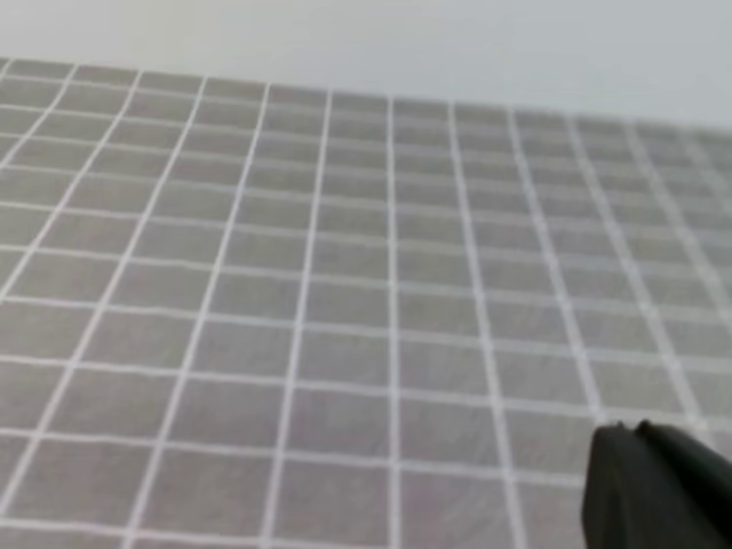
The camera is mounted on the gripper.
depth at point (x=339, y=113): 502mm
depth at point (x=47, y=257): 349mm
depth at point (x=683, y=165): 501mm
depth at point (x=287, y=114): 492mm
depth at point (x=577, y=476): 288mm
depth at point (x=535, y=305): 369mm
